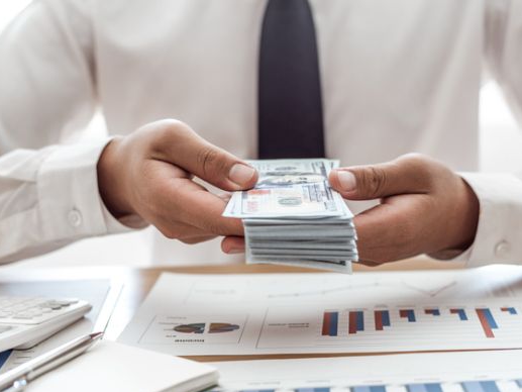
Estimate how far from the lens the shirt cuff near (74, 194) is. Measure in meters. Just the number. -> 0.784
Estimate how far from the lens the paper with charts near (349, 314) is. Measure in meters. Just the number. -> 0.716
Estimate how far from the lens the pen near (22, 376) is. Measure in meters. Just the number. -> 0.580
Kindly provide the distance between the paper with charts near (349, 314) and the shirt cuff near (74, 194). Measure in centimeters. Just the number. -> 22.0
